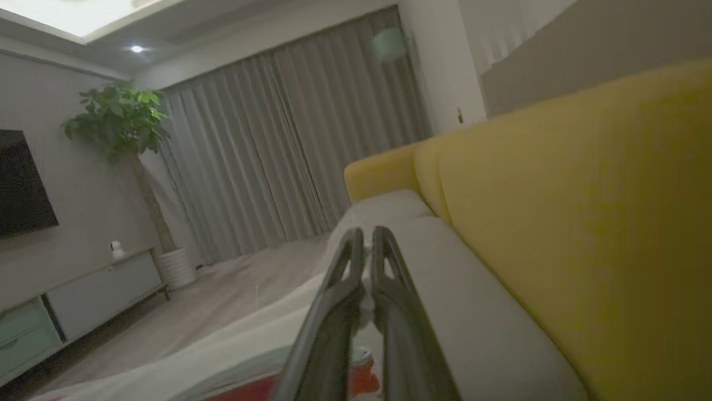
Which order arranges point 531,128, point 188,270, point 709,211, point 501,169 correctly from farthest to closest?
point 188,270, point 501,169, point 531,128, point 709,211

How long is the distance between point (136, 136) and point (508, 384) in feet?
11.139

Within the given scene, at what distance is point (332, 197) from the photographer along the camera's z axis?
11.957ft

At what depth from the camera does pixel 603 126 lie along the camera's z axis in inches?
14.41

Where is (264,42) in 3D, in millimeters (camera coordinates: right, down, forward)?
(-930, -1604, 3401)

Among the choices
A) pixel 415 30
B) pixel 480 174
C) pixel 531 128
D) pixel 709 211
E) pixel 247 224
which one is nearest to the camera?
pixel 709 211

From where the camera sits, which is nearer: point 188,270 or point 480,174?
point 480,174

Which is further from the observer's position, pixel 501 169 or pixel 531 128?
pixel 501 169

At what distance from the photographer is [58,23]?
258.5 cm

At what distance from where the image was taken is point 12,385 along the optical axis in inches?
71.03

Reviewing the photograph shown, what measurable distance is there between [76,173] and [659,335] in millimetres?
3492

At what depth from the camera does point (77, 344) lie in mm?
2263

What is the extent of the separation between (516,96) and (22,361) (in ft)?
8.870

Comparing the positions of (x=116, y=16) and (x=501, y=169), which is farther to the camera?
(x=116, y=16)

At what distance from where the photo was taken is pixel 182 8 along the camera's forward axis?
285.2 centimetres

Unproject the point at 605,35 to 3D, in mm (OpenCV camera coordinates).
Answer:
(534, -354, 683)

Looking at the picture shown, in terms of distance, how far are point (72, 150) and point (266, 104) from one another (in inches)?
67.96

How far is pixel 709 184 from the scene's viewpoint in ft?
1.011

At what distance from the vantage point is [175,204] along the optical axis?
12.058 feet

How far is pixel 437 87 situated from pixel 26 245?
306.1 cm

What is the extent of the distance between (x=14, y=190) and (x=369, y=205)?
231.5 cm

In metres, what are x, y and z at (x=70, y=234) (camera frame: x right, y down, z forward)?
(-2.137, 0.256, 2.446)

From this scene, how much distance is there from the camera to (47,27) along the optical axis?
8.163 ft
